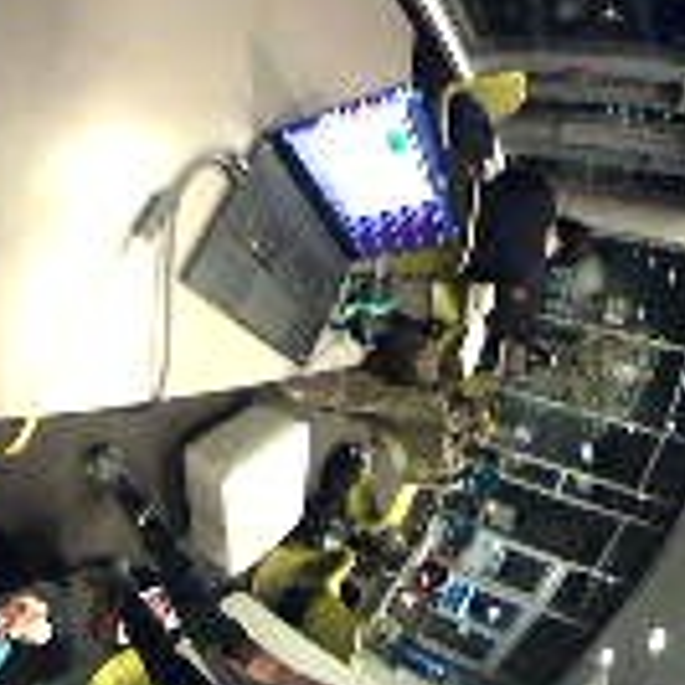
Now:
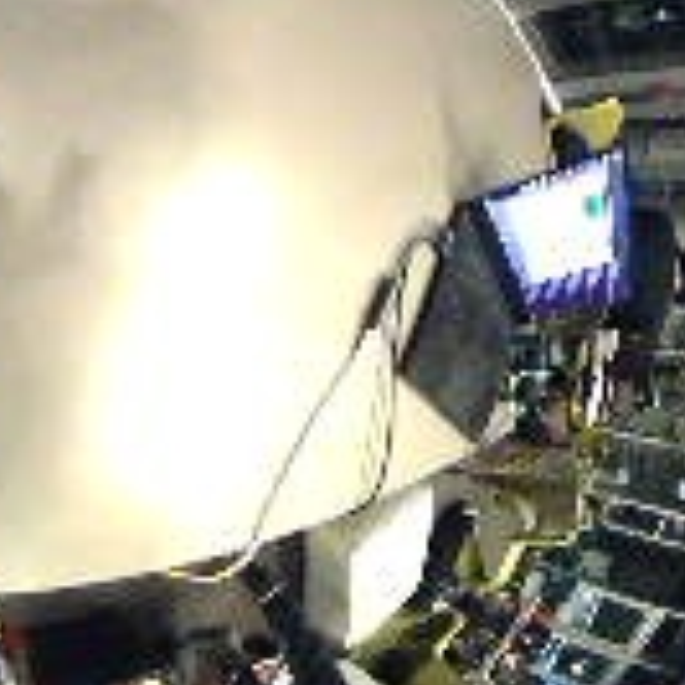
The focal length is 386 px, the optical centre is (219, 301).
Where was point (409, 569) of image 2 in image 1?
[287, 500]
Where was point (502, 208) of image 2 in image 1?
[302, 140]
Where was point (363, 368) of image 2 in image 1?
[134, 271]
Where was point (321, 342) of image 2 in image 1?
[86, 242]
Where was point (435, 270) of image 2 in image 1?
[225, 192]
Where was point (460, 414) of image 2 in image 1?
[270, 331]
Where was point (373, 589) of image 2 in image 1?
[249, 517]
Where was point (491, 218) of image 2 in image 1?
[295, 150]
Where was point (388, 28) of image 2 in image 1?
out of view
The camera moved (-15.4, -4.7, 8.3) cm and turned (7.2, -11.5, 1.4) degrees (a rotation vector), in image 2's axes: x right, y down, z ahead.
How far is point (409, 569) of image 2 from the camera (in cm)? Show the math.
Same point in image 1: (287, 500)
Lens distortion: too large to triangulate
Depth ≈ 124.5 cm
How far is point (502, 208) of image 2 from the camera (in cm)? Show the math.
Same point in image 1: (302, 140)
Lens distortion: too large to triangulate
Depth ≈ 43.2 cm
